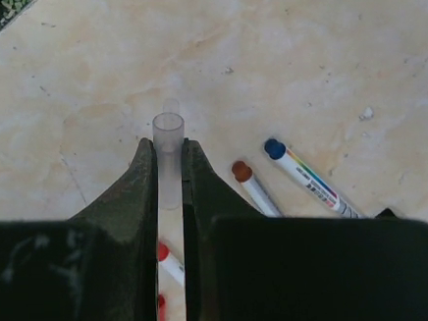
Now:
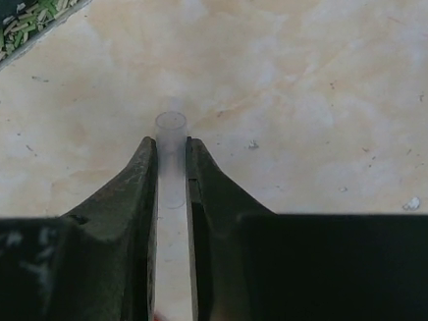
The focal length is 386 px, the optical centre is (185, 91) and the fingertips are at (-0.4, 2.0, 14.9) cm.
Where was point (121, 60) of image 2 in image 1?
[114, 2]
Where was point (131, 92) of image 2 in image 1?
[124, 31]
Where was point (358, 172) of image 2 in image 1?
[318, 87]
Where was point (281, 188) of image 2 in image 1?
[257, 108]
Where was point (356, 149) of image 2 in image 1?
[314, 67]
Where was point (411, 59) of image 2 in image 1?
out of view
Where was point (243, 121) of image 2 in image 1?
[218, 49]
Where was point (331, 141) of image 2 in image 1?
[292, 62]
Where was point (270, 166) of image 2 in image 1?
[245, 88]
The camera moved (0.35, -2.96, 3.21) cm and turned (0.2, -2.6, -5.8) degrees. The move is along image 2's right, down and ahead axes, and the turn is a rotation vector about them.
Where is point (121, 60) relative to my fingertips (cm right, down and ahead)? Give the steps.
In image 1: (114, 2)
Lens distortion: small
With the camera's turn undone = (114, 2) rotated by (-0.2, 2.6, 5.8) degrees = (141, -2)
Parallax in y = -2 - 60 = -62 px
Pixels from centre = -2 - 91 = -93 px
Depth = (focal length · move down - pixels from centre · move ahead) / parallax = (386 · (-2.96) - (-93) · 3.21) / (-62) = (-1142.56 - (-298.53)) / (-62) = -844.03 / (-62) = 13.6 cm
Right of the camera = (x - centre x) · depth / focal length = (121 - 185) · 13.6 / 386 = -2.3 cm
Down from the camera = (y - centre y) · depth / focal length = (60 - 91) · 13.6 / 386 = -1.1 cm
Offset = (right, down, depth) - fingertips = (-2.3, -1.1, 13.6) - (-0.4, 2.0, 14.9) = (-1.9, -3.1, -1.3) cm
Between the fingers? no
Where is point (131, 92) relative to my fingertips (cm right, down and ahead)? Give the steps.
In image 1: (124, 31)
Lens distortion: small
With the camera's turn undone = (124, 31) rotated by (-0.2, 2.6, 5.8) degrees = (148, 28)
Parallax in y = 28 - 92 = -64 px
Pixels from centre = 28 - 91 = -63 px
Depth = (focal length · move down - pixels from centre · move ahead) / parallax = (386 · (-2.96) - (-63) · 3.21) / (-64) = (-1142.56 - (-202.23)) / (-64) = -940.33 / (-64) = 14.7 cm
Right of the camera = (x - centre x) · depth / focal length = (131 - 185) · 14.7 / 386 = -2.1 cm
Down from the camera = (y - centre y) · depth / focal length = (92 - 91) · 14.7 / 386 = 0.0 cm
Offset = (right, down, depth) - fingertips = (-2.1, 0.0, 14.7) - (-0.4, 2.0, 14.9) = (-1.7, -2.0, -0.2) cm
Between the fingers? maybe
